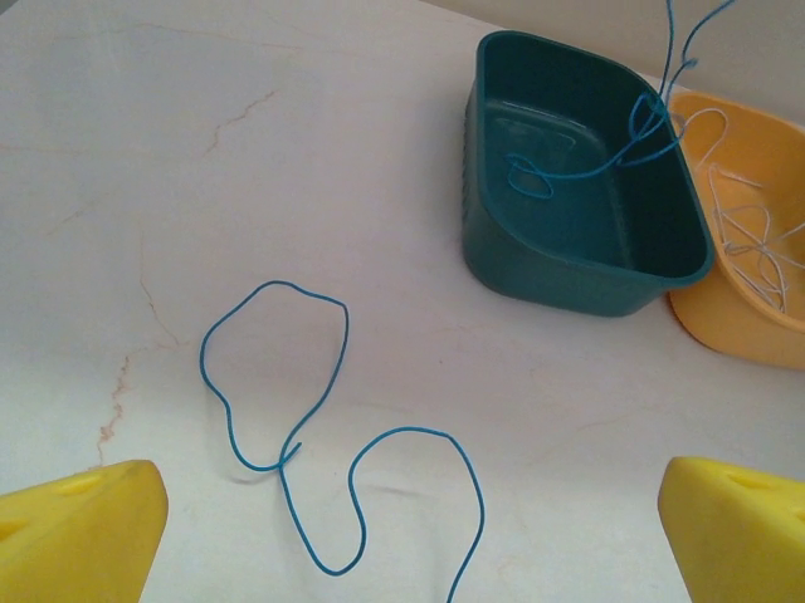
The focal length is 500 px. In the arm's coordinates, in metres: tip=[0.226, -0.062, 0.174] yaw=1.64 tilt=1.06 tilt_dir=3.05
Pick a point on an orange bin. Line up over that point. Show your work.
Orange bin: at (731, 338)
Spot straight below the gripper: (316, 570)
Error right in the image ≈ 0.268 m
Error up in the image ≈ 0.141 m
Image right, in the arm's axes = (cos(yaw), sin(yaw)) = (cos(1.64), sin(1.64)) = (-0.069, 0.998)
Image up, in the arm's axes = (-sin(yaw), cos(yaw)) = (-0.998, -0.069)
Move = error right * image right + error up * image up = 0.268 * (-0.069, 0.998) + 0.141 * (-0.998, -0.069) = (-0.159, 0.258) m
Goal = tip + move = (0.226, -0.062) + (-0.159, 0.258) = (0.067, 0.196) m
Length of the move = sqrt((-0.159)^2 + 0.258^2) = 0.303 m
Lined up already (within 0.02 m)? 0.303 >= 0.02, so no
